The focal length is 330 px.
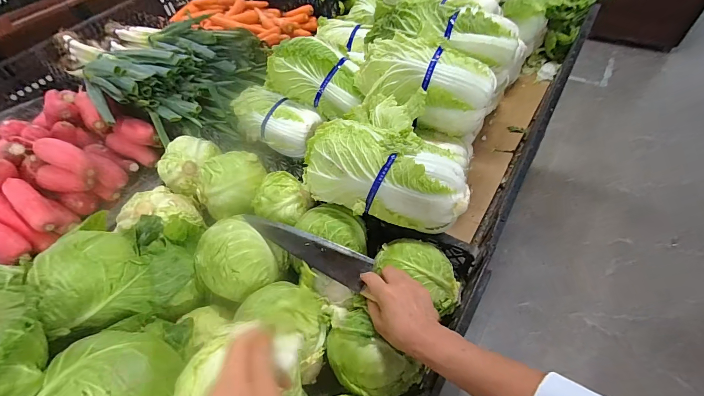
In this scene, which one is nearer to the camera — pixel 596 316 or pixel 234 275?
pixel 234 275

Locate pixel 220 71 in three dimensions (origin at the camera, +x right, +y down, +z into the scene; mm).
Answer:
(-407, -392, 1029)

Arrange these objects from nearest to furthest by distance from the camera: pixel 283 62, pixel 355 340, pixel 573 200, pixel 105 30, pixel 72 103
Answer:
pixel 355 340 < pixel 283 62 < pixel 72 103 < pixel 105 30 < pixel 573 200

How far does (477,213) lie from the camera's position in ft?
2.390

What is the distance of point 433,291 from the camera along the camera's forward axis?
0.521 m

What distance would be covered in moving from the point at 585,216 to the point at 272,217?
4.704ft

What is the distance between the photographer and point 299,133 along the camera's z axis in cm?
80.4

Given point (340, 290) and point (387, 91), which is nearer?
point (340, 290)

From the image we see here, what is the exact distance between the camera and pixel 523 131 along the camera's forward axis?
848mm

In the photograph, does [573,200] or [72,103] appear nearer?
[72,103]

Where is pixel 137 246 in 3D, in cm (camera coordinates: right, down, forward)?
(-37.4, 8.5, 57.8)

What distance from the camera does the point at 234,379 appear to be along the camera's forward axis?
11.10 inches

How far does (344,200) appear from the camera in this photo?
0.603 meters

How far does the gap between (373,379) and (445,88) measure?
524 mm

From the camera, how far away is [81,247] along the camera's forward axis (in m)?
0.485

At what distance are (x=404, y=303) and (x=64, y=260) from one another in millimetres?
480

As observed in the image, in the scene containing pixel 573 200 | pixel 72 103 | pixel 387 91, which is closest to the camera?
pixel 387 91

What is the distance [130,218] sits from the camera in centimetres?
63.9

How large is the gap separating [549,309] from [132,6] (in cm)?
220.7

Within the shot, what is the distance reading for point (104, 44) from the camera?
1.265 m

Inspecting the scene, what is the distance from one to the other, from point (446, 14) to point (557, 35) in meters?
0.520

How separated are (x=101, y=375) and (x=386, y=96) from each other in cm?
62.2

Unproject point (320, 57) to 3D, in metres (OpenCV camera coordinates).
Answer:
(-0.074, -0.329, 0.775)
